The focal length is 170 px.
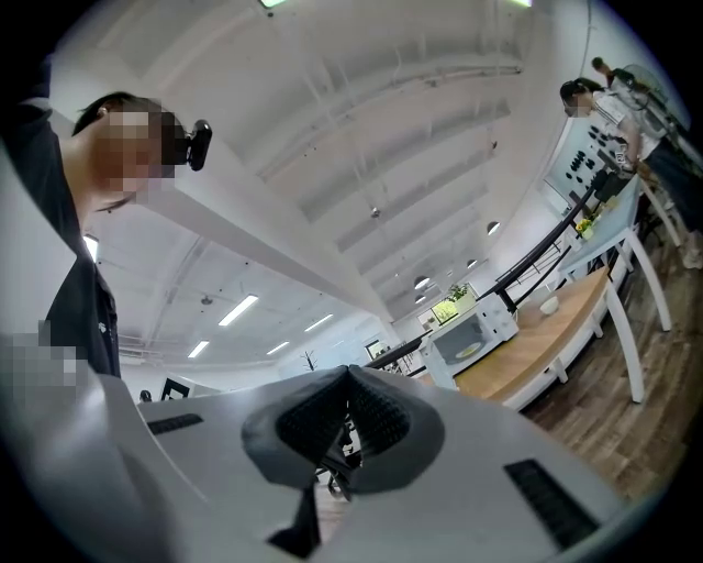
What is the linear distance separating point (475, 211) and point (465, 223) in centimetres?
57.0

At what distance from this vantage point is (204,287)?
2.767 metres

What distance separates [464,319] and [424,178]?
3.730m

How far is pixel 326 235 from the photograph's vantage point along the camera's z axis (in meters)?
3.458

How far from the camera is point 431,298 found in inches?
260.03

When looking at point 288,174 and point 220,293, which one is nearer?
point 288,174

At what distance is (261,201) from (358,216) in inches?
88.17

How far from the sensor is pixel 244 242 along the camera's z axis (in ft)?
3.632

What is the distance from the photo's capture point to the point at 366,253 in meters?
4.437

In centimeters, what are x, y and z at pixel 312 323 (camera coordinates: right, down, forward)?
(-126.9, 133.9, 551.5)

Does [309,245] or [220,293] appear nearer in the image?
[309,245]

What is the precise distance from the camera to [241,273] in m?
3.002

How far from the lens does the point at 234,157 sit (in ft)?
4.488

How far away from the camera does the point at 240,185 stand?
4.099ft

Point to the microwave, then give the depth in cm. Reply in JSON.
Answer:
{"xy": [472, 335], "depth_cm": 84.4}

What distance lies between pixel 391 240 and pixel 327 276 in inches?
114.57

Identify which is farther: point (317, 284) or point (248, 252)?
point (317, 284)

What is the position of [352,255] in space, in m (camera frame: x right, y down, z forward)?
(0.065, -0.760, 4.265)
